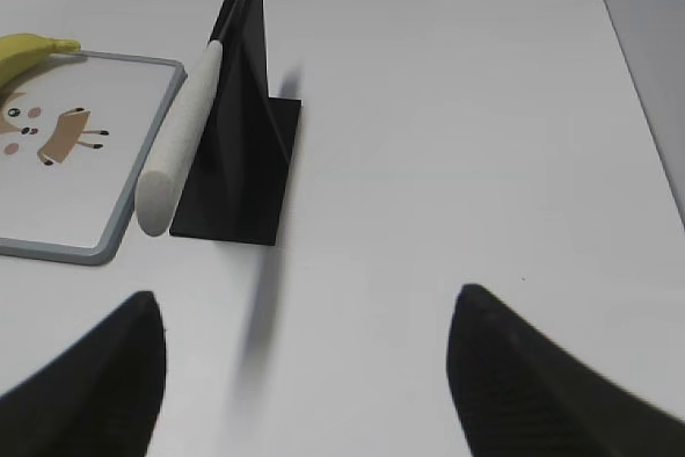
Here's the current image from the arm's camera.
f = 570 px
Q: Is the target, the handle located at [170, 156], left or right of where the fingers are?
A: Left
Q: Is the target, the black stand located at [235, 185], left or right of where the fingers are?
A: Left
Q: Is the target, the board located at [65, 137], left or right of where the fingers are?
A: Left
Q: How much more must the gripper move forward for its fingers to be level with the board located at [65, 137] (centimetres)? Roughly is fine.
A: Approximately 35 centimetres
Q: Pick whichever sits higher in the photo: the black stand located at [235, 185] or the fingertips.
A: The black stand located at [235, 185]
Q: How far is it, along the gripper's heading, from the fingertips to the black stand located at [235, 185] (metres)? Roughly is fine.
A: Approximately 0.27 metres
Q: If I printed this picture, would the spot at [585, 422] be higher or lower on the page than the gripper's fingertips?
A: Lower
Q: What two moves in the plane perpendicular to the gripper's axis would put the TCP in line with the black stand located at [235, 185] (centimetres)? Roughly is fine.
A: Left by 5 centimetres, down by 7 centimetres
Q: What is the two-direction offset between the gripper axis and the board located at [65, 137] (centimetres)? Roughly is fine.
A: Left by 19 centimetres, down by 6 centimetres
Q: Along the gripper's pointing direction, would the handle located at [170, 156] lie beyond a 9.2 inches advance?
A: No
